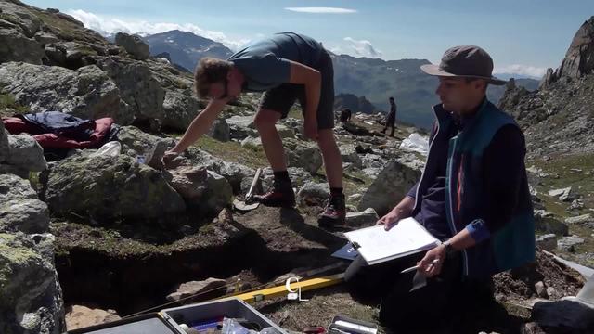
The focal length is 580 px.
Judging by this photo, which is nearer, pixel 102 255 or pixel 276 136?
pixel 102 255

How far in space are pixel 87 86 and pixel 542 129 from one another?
51.9 meters

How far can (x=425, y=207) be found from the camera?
6.01 metres

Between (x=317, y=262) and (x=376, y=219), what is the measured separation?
172 centimetres

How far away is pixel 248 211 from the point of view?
821 cm

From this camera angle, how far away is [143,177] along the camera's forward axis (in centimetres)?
713

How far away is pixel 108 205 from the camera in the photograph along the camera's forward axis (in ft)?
22.8

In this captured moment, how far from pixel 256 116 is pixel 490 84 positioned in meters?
3.53

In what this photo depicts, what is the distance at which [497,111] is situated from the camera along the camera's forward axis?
17.3 ft

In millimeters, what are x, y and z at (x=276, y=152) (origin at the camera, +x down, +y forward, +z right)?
(-199, 8070, -288)

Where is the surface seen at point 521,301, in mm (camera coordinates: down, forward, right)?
(1497, 6523, 2501)

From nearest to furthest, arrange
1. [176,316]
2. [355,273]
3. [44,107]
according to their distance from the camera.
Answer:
[176,316] < [355,273] < [44,107]

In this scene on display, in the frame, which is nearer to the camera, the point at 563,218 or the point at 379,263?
the point at 379,263

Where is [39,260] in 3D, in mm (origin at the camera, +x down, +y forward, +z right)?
(570, 3572, -1574)

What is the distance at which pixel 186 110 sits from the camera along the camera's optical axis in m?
15.8

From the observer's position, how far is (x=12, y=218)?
4.68 metres

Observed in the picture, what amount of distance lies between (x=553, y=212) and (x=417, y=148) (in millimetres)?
12343

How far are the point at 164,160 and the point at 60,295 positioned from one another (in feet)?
13.5

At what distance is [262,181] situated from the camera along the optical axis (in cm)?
960

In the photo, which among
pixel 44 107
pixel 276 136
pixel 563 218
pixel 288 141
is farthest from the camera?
pixel 563 218

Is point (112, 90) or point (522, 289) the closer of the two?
point (522, 289)

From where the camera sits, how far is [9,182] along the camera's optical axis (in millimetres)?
5242

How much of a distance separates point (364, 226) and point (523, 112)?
62505 millimetres
